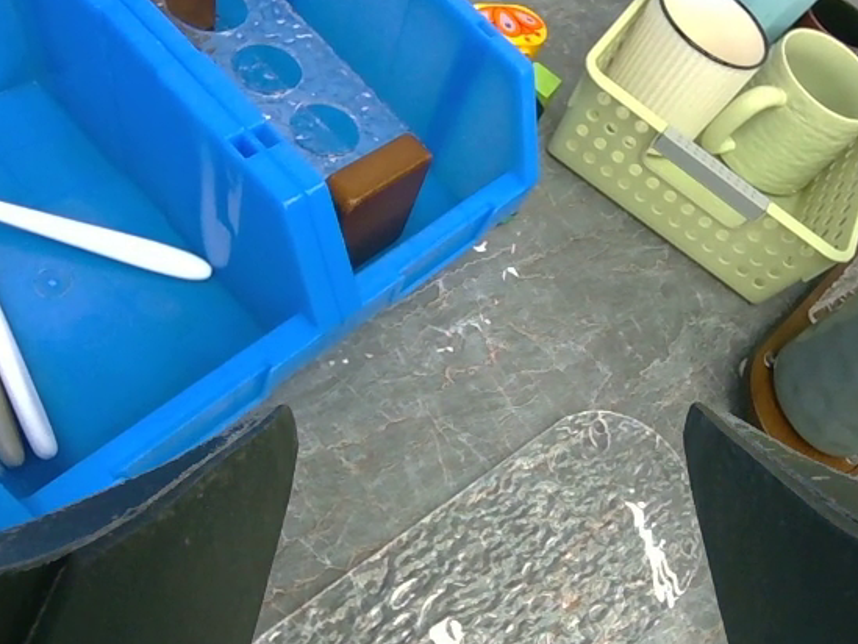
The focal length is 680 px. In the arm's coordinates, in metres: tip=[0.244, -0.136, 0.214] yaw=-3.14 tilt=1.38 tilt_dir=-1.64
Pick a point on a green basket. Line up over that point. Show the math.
Green basket: at (771, 250)
Where the gripper would land: (347, 568)
Gap right in the image: about 0.246 m
Gap up in the image: about 0.203 m
Image right, in the arm's axes = (cos(yaw), sin(yaw)) = (cos(-3.14), sin(-3.14)) = (-1.000, -0.002)
Image up, in the arm's axes = (-sin(yaw), cos(yaw)) = (0.002, -1.000)
Move = gap right * image right + gap up * image up = 0.246 * (-1.000, -0.002) + 0.203 * (0.002, -1.000) = (-0.246, -0.203) m
Goal = tip + move = (0.244, -0.136) + (-0.246, -0.203) = (-0.002, -0.339) m
Length of the move = sqrt((-0.246)^2 + (-0.203)^2) = 0.319 m
Lined up to begin with (within 0.02 m)? 0.319 >= 0.02, so no
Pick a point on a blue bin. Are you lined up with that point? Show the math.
Blue bin: at (99, 128)
Where the gripper would land: (347, 568)
Gap right in the image: about -0.152 m
Gap up in the image: about 0.205 m
Image right, in the arm's axes = (cos(yaw), sin(yaw)) = (cos(-3.14), sin(-3.14)) = (-1.000, -0.002)
Image up, in the arm's axes = (-sin(yaw), cos(yaw)) = (0.002, -1.000)
Move = gap right * image right + gap up * image up = -0.152 * (-1.000, -0.002) + 0.205 * (0.002, -1.000) = (0.152, -0.205) m
Goal = tip + move = (0.244, -0.136) + (0.152, -0.205) = (0.396, -0.341) m
Length of the move = sqrt(0.152^2 + (-0.205)^2) = 0.255 m
Lined up (within 0.02 m)? 0.255 >= 0.02, so no
